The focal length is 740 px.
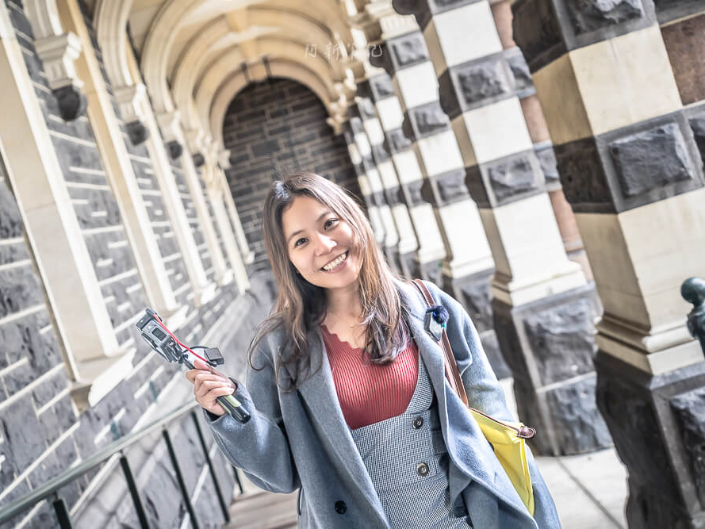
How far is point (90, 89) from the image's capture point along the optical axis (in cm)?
613

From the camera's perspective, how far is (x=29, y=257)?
149 inches

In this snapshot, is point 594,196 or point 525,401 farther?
point 525,401

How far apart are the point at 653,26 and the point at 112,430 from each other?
3471mm

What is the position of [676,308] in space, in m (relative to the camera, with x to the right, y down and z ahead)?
(1.03, 0.14, 2.34)

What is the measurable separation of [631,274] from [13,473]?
7.80 feet

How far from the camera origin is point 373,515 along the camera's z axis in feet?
4.72

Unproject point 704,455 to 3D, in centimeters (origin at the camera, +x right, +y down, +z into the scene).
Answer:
(110, 59, 230)

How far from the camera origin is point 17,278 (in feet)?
11.2

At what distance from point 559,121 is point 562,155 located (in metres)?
0.12

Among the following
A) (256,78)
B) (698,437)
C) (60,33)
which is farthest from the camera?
(256,78)

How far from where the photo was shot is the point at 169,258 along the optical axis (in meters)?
7.31

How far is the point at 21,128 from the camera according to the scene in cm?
404

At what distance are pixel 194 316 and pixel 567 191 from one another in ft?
18.4

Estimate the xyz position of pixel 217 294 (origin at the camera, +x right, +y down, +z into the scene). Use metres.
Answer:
(-1.76, 0.39, 9.58)

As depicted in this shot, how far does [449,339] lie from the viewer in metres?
1.64

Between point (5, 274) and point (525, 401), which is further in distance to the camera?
point (525, 401)

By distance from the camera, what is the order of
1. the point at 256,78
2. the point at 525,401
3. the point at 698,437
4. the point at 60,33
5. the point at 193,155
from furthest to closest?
the point at 256,78, the point at 193,155, the point at 60,33, the point at 525,401, the point at 698,437

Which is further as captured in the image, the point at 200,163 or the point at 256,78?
the point at 256,78

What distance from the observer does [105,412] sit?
4.16 m

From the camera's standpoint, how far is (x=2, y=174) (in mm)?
3755

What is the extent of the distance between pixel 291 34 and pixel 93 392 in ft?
31.1

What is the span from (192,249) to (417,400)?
23.3ft
